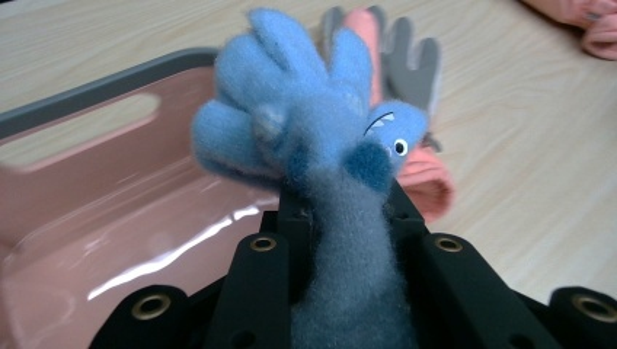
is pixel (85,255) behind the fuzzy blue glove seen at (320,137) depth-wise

Yes.

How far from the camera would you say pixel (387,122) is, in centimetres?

12.1 cm.

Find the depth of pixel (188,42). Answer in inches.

11.7 in.

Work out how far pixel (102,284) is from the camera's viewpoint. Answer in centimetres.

19.7 cm.

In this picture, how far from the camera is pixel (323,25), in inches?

11.7 in.

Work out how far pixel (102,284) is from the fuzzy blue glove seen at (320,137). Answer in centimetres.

18.7 cm.

